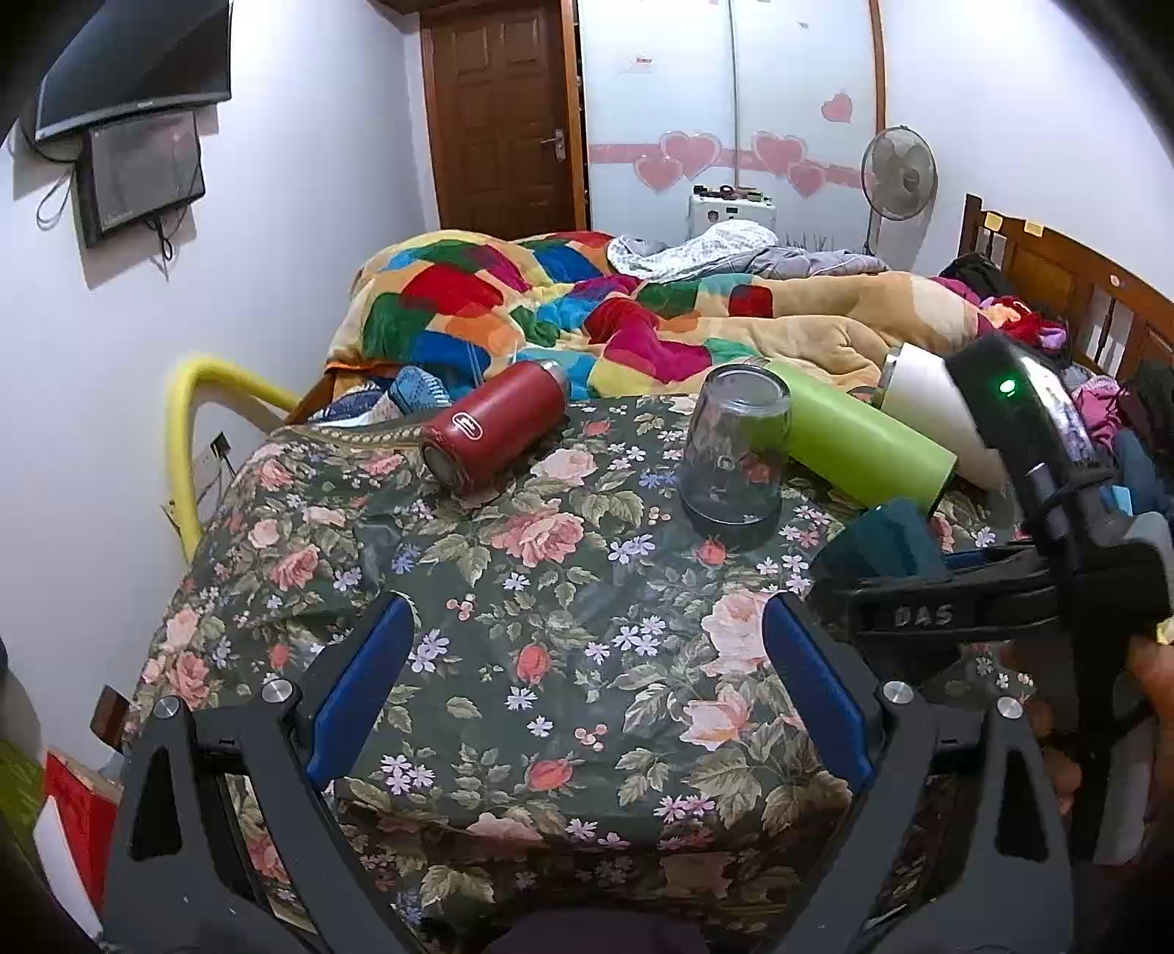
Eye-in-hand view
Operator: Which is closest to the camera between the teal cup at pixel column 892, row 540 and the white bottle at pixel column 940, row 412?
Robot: The teal cup
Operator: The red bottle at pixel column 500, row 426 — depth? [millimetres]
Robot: 307 mm
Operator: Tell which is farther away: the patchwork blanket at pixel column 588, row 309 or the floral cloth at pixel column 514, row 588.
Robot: The patchwork blanket
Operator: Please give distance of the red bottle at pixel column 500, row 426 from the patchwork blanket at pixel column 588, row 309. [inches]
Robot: 21.7 in
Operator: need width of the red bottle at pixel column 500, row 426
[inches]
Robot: 2.3 in
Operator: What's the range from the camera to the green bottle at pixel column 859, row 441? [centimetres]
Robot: 25.6 cm
